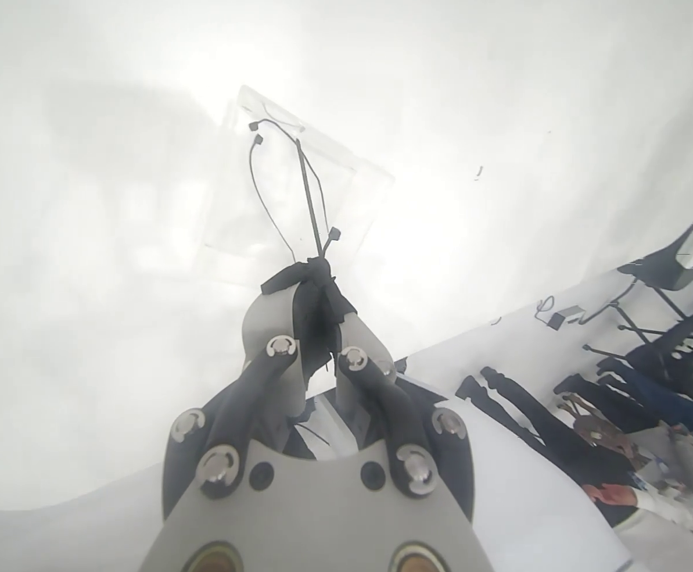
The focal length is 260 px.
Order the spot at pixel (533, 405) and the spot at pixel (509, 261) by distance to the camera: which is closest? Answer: The spot at pixel (509, 261)
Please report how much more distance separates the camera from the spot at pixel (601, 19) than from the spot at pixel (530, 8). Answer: 1 inch
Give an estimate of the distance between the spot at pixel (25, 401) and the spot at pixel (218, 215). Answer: 8 inches
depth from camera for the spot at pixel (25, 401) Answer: 6 inches
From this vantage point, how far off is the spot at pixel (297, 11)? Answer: 5 inches
